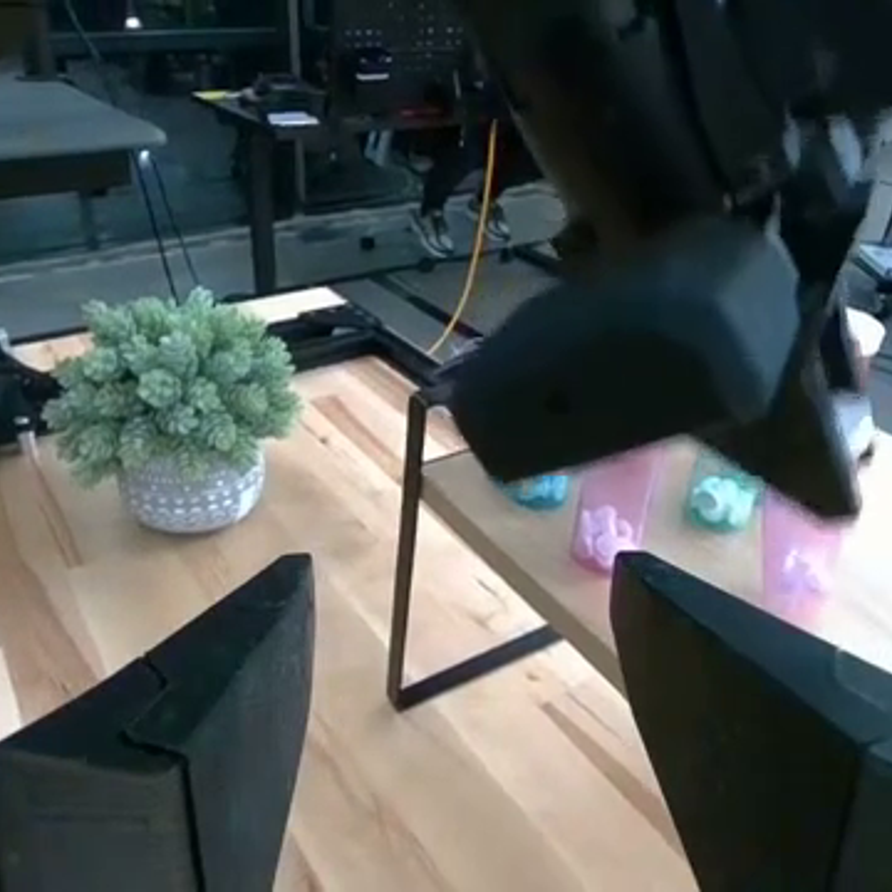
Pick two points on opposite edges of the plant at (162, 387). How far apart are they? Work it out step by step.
True size ≈ 14.4 cm
Edge pixels: (51, 403), (293, 369)
Size in the image = √((293 - 51)² + (403 - 369)²) = 244 px
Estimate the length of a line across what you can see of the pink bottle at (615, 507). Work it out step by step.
True size ≈ 2.1 cm
Edge pixels: (579, 502), (647, 513)
Size in the image = √((647 - 579)² + (513 - 502)²) = 69 px
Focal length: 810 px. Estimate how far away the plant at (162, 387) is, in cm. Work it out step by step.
Distance from the camera = focal length × true size / size in the image = 810 × 14.4 / 244 = 47.8 cm
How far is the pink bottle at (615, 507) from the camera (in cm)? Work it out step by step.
Distance from the camera = focal length × true size / size in the image = 810 × 2.1 / 69 = 24.7 cm
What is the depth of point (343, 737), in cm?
38.4
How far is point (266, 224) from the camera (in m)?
2.674
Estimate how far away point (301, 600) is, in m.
0.092
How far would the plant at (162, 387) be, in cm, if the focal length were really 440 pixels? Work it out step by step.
Distance from the camera = focal length × true size / size in the image = 440 × 14.4 / 244 = 26.0 cm
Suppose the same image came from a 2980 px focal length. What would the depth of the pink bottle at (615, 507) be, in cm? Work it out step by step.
Distance from the camera = focal length × true size / size in the image = 2980 × 2.1 / 69 = 90.7 cm
